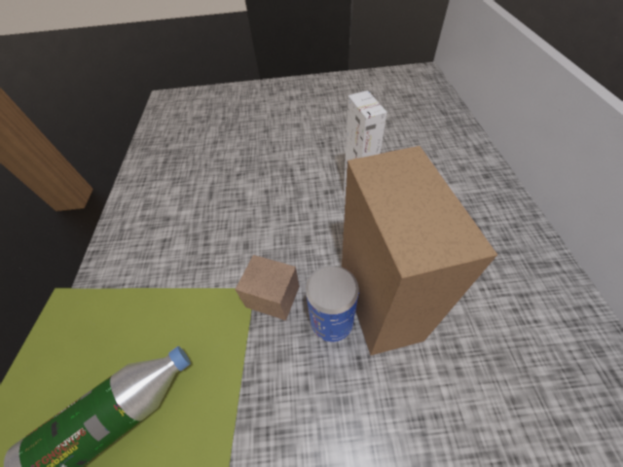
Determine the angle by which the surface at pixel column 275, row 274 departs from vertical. Approximately 90°
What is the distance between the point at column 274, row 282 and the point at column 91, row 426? Approximately 26.6 centimetres
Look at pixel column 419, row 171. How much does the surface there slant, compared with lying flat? Approximately 0°
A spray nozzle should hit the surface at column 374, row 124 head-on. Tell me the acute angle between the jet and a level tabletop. Approximately 0°
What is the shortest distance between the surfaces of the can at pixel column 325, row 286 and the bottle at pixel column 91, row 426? Approximately 17.5 centimetres
